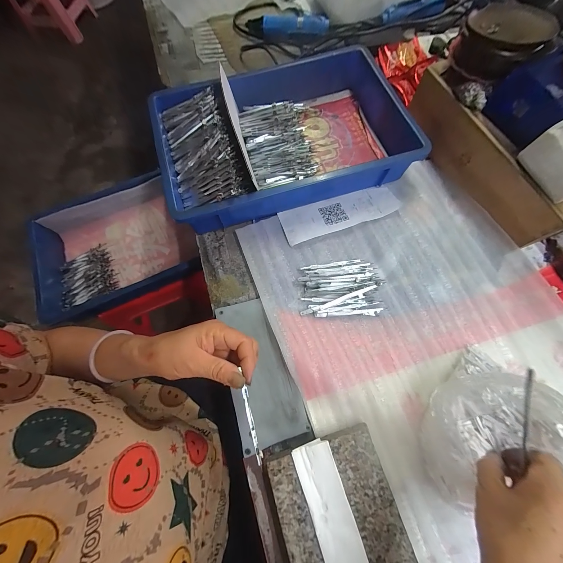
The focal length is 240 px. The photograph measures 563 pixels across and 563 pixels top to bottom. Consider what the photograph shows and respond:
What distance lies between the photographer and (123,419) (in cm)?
23.7

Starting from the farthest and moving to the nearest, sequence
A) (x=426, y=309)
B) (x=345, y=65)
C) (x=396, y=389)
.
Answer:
(x=345, y=65), (x=426, y=309), (x=396, y=389)

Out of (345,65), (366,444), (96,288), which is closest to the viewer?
(366,444)

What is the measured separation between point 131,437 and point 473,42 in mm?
684

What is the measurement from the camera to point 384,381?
0.332 metres

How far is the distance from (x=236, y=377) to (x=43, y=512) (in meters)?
0.152

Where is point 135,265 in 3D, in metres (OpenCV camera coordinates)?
(-0.368, -0.040, 0.597)

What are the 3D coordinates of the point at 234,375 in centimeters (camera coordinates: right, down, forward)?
(-4.7, 9.5, 23.9)

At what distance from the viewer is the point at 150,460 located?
0.228 metres

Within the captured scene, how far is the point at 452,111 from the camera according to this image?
1.322 ft

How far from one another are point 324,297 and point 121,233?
57.2cm

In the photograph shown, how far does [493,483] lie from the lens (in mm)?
221

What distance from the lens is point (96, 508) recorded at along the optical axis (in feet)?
0.579

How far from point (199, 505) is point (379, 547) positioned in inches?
8.06

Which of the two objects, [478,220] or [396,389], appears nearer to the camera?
[396,389]

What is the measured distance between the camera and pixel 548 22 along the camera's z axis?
1.129 ft

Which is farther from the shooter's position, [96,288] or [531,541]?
[96,288]

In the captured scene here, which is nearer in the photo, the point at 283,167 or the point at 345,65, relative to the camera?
the point at 283,167

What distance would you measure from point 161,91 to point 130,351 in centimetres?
46.1

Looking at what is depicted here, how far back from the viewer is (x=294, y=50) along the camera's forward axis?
1.977ft

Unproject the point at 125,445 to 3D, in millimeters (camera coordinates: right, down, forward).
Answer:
(-143, 150, 217)

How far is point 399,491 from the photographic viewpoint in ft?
0.985

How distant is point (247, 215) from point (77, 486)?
366mm
